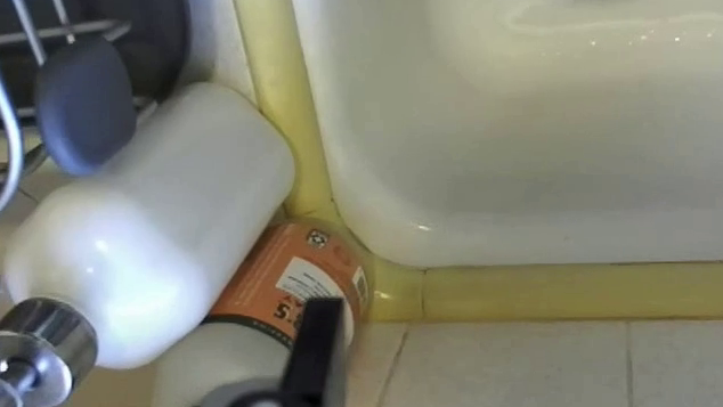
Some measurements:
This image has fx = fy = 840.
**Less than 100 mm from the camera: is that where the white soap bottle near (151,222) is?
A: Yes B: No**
B

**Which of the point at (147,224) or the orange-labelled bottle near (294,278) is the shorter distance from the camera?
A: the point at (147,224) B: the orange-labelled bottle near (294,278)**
A

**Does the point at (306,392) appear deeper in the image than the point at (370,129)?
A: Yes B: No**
B

